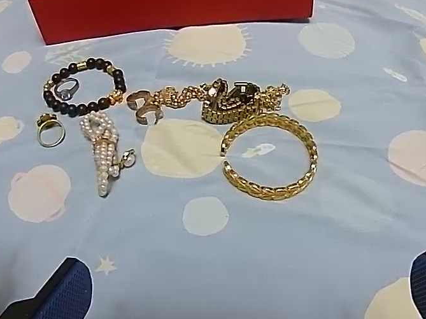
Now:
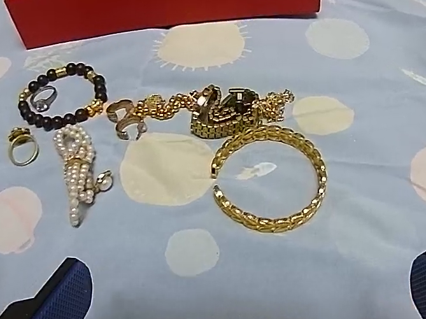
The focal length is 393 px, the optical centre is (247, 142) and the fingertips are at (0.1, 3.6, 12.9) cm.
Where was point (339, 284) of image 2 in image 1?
[330, 242]
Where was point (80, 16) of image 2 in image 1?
[97, 17]
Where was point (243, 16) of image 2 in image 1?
[244, 20]
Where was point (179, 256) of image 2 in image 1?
[194, 219]
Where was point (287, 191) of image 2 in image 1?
[285, 167]
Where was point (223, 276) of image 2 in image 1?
[232, 235]
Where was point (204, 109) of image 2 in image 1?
[213, 98]
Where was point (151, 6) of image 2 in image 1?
[161, 9]
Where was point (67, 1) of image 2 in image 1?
[85, 3]
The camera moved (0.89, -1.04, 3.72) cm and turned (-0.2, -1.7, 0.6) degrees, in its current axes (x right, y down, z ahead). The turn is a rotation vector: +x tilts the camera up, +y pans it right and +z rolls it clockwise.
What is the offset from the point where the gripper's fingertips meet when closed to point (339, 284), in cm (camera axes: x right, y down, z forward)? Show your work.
Same point in image 1: (330, 242)
Lens distortion: too large to triangulate
Depth by eye ~ 15.7 cm
Right of the camera ~ 3.9 cm
Down from the camera ~ 6.0 cm
Offset = (right, down, depth) - fingertips = (3.9, 6.0, 15.7) - (0.1, 3.6, 12.9) = (3.8, 2.4, 2.8) cm
Between the fingers? no
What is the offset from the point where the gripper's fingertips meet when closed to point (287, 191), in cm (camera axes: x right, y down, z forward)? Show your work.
Same point in image 1: (285, 167)
Lens distortion: small
Corrected for the turn = (285, 167) rotated by (0.2, 1.7, -0.6) degrees = (297, 165)
Disparity in y = 165 - 191 = -26 px
Pixels from centre = 165 - 142 = 23 px
Depth = (focal length * move down - pixels from centre * move ahead) / disparity = (393 * (-1.04) - 23 * 3.72) / (-26) = (-408.72 - 85.56) / (-26) = -494.28 / (-26) = 19.0 cm
Right of the camera = (x - centre x) * depth / focal length = (287 - 247) * 19.0 / 393 = 1.9 cm
Down from the camera = (y - centre y) * depth / focal length = (191 - 142) * 19.0 / 393 = 2.4 cm
Offset = (right, down, depth) - fingertips = (1.9, 2.4, 19.0) - (0.1, 3.6, 12.9) = (1.8, -1.2, 6.1) cm
Between the fingers? no
